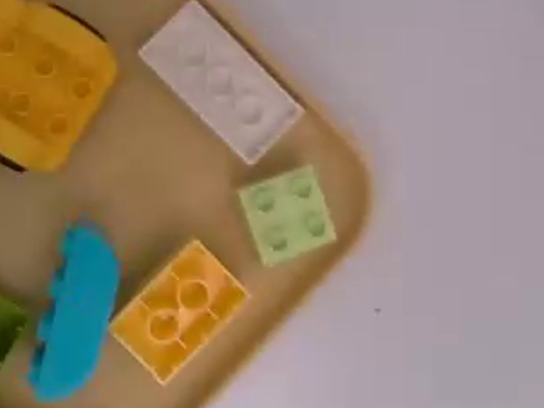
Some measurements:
What's the camera's distance to pixel <199, 275>?
(1) 27.5 centimetres
(2) 12.6 centimetres
1
Is pixel <152, 107> more distant from the camera than 15 centimetres?
(1) No
(2) Yes
2
The tan shallow tray at <149, 152> — depth?
(1) 28.9 centimetres
(2) 17.4 centimetres
1
